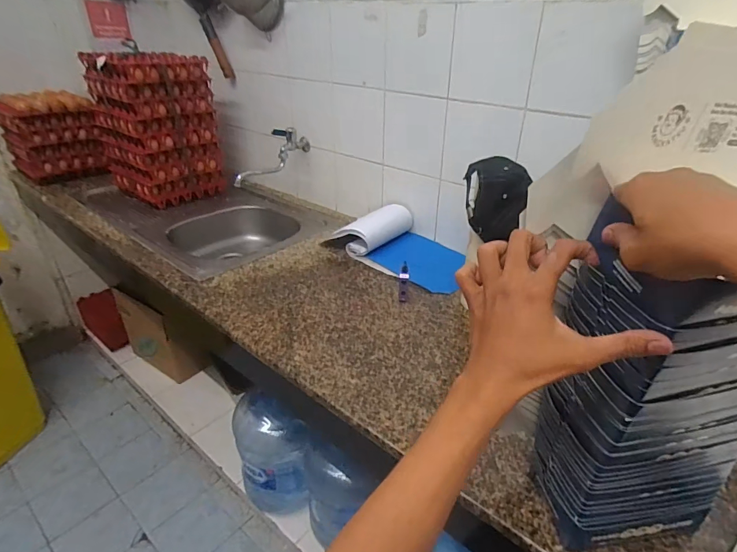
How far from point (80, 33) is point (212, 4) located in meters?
0.466

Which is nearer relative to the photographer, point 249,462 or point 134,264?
point 134,264

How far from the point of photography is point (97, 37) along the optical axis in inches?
56.67

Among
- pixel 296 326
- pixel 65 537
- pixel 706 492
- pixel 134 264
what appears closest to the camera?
pixel 706 492

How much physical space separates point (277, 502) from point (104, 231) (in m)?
0.941

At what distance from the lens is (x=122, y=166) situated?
1442 mm

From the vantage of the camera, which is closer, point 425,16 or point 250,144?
point 425,16

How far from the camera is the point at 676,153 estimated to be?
336mm

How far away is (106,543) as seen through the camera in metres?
1.327

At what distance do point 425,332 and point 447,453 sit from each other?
53.9 cm

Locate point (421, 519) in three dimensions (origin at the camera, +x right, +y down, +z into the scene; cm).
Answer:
(4.0, 17.9, 30.7)

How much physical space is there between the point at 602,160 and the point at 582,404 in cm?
24.6

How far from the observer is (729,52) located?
0.944ft

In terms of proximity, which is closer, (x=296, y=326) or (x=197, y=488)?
(x=296, y=326)

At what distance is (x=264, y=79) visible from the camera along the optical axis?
4.625ft

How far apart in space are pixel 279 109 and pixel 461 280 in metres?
1.235

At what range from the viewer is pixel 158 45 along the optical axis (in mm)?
1592

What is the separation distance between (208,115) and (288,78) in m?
0.294

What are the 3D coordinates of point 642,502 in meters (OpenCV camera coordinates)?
(0.306, 0.253, 0.447)

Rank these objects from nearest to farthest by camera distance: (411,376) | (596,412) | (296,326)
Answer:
1. (596,412)
2. (411,376)
3. (296,326)

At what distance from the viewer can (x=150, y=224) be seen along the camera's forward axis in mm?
1329

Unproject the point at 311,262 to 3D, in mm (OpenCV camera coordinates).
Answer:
(-144, -36, 1103)

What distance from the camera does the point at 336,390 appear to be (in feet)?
2.354
